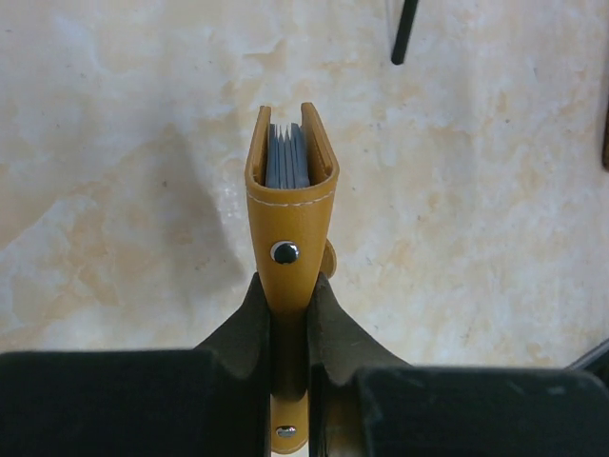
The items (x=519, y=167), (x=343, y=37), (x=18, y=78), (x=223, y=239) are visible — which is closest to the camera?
(x=18, y=78)

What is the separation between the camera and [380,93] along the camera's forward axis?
0.265 m

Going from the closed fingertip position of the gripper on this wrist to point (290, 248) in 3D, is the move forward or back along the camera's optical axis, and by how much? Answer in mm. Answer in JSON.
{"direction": "back", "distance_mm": 52}

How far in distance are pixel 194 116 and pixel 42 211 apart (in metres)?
0.080

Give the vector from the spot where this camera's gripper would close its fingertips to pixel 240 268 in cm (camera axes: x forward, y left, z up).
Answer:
(7.3, 3.1, -0.2)

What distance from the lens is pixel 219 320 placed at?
218mm

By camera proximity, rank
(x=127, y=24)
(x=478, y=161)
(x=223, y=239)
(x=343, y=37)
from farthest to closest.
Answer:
(x=478, y=161), (x=343, y=37), (x=223, y=239), (x=127, y=24)

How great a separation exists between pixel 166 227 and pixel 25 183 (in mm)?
61

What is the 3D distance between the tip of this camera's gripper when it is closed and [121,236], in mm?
90

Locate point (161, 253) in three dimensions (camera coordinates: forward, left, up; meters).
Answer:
(0.198, 0.070, -0.012)

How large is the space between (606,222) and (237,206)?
1.474 feet

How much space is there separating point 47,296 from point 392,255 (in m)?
0.205

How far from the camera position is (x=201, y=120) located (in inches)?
7.98

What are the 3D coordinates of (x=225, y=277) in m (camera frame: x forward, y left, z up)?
(0.218, 0.042, -0.026)

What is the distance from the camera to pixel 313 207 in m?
0.095

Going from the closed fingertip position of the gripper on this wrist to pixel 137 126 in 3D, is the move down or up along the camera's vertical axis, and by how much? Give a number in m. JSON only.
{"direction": "up", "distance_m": 0.066}

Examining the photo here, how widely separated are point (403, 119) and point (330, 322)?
213 millimetres

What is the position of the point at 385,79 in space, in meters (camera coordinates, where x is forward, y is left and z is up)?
(0.267, -0.052, 0.096)

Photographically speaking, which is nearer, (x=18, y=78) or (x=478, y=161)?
(x=18, y=78)

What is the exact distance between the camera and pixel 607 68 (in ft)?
1.426

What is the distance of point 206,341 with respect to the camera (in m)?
0.089

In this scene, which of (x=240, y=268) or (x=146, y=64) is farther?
(x=240, y=268)

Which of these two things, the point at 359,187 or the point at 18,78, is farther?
the point at 359,187

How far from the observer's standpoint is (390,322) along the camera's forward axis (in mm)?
290

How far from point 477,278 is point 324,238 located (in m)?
0.278

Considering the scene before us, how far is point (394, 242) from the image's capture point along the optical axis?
28.4 centimetres

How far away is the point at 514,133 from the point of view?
0.351m
